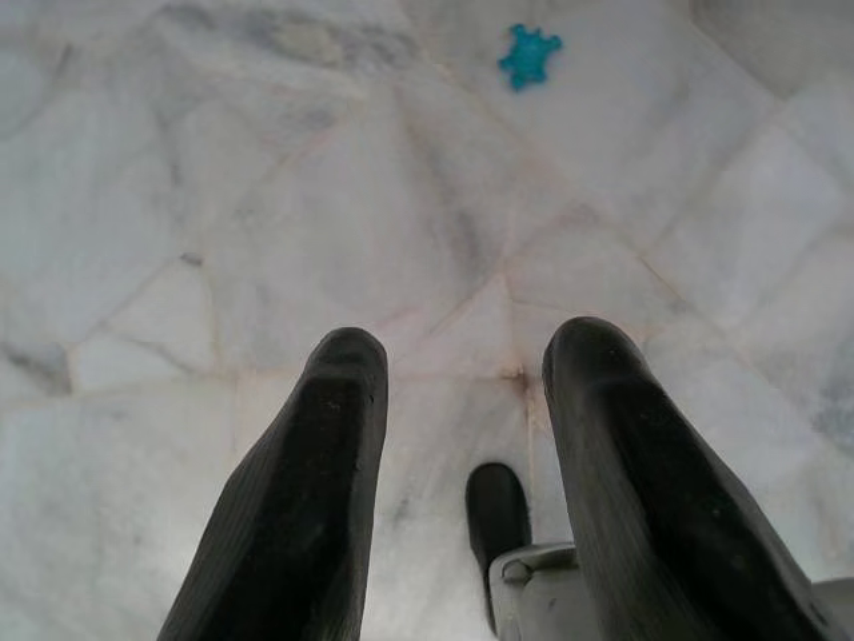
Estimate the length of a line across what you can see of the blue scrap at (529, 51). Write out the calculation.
Physical size ~ 9.5 cm
Edges: (513, 89), (540, 28)
Apparent size = sqrt((540 - 513)**2 + (89 - 28)**2) = 67 px
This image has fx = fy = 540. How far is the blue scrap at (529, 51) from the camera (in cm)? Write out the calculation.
Distance from the camera = focal length * physical size / apparent size = 540 * 9.5 / 67 = 76.6 cm
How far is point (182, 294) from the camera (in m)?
0.709
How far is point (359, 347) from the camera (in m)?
0.092
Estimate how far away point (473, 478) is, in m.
0.645
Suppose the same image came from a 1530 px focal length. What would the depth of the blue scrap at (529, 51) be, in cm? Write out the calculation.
Distance from the camera = focal length * physical size / apparent size = 1530 * 9.5 / 67 = 216.9 cm
